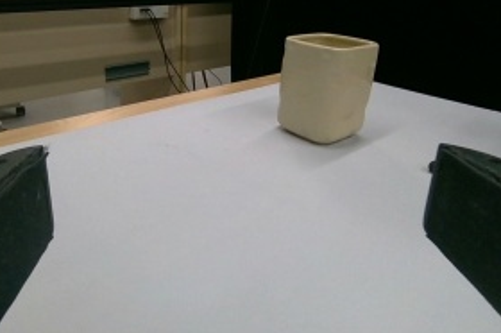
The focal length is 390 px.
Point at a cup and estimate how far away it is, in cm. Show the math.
Location: (328, 59)
Endpoints: (281, 80), (369, 95)
Size in the image = √((369 − 281)² + (95 − 80)²) = 89 px
Actual size ≈ 9.8 cm
Distance = focal length × actual size ÷ size in the image = 390 × 9.8 ÷ 89 = 42.9 cm
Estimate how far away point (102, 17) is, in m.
1.492
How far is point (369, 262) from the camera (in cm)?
26.1
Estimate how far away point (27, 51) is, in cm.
138.1
